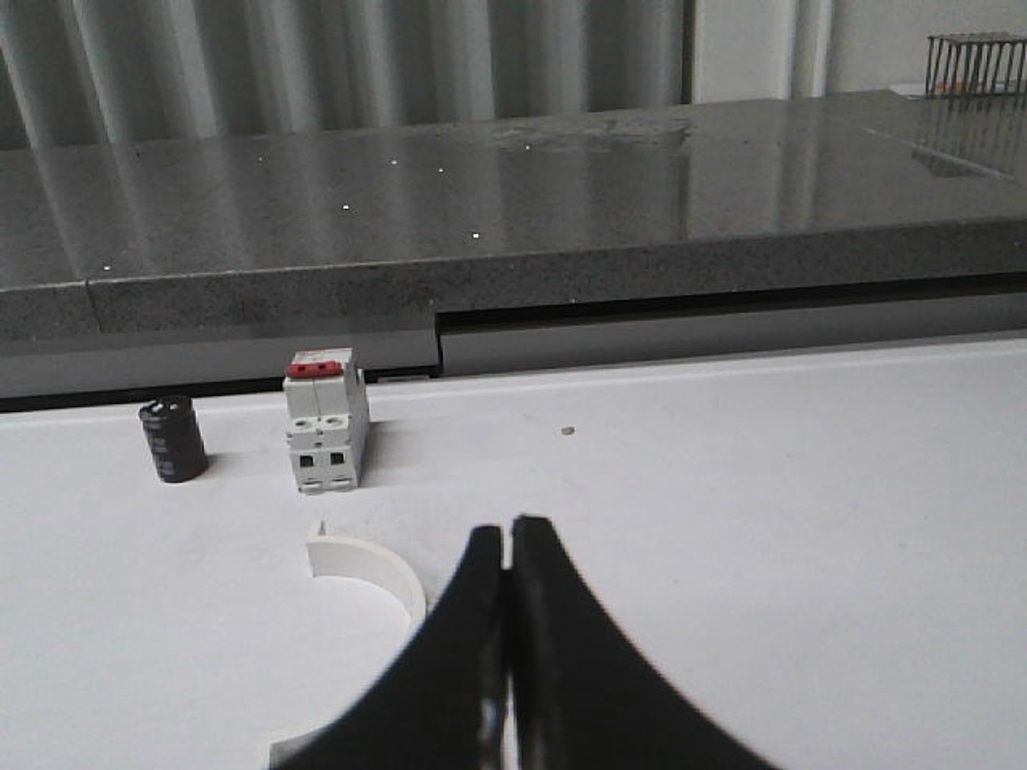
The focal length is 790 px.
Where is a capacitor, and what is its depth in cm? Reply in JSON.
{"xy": [174, 441], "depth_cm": 48.0}
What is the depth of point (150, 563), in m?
0.424
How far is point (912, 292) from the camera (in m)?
0.601
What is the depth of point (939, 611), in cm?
35.5
